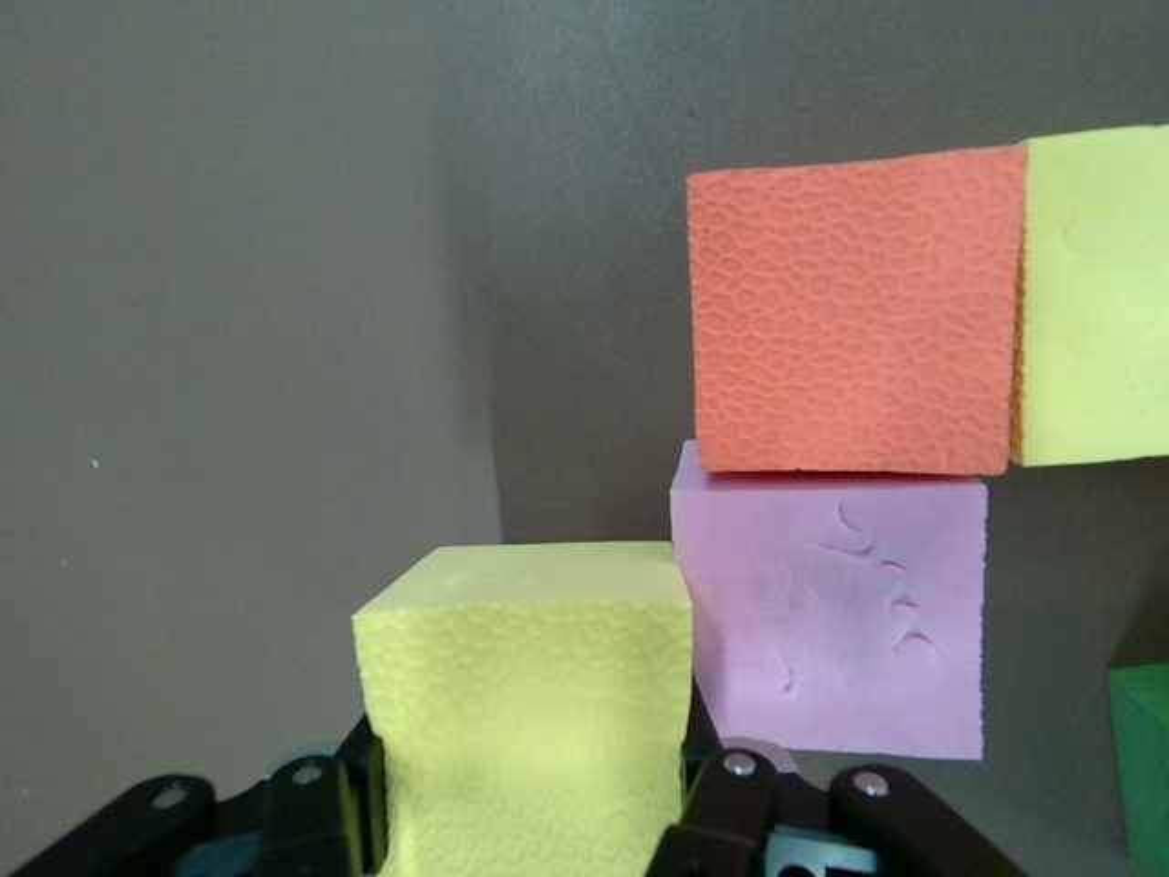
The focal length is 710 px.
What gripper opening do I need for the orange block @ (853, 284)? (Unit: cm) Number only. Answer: 5.9
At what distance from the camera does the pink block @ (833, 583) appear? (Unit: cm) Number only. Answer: 14.8
